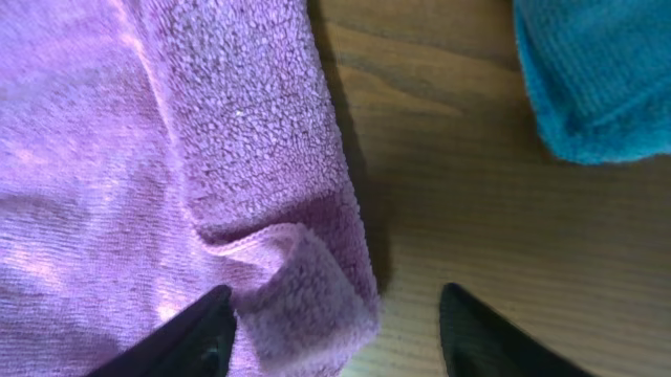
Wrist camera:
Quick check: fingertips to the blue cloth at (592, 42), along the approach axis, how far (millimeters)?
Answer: approximately 39 mm
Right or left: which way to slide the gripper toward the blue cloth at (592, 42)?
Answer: right
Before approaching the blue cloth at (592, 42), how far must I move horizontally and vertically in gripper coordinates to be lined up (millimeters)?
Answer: 78 mm right, then 69 mm up
